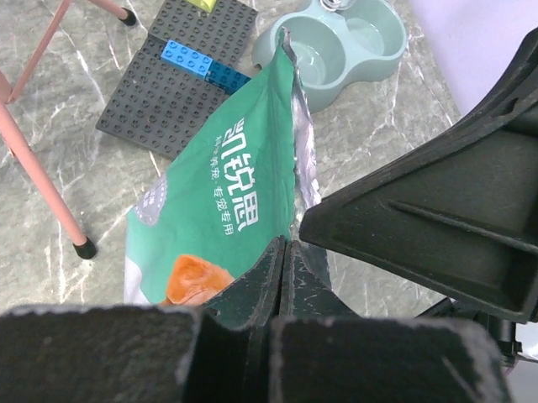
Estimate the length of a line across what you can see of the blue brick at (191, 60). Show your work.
True size ≈ 6.5 cm
Edges: (165, 48), (209, 69)
Size in the image = √((209 − 165)² + (69 − 48)²) = 49 px
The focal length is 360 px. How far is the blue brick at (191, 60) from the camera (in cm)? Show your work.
Depth = focal length × true size ÷ size in the image = 360 × 6.5 ÷ 49 = 47.8 cm
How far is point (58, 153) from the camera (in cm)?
44.3
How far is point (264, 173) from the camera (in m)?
0.180
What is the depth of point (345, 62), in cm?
59.0
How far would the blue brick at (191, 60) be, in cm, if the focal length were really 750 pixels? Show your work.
Depth = focal length × true size ÷ size in the image = 750 × 6.5 ÷ 49 = 99.5 cm
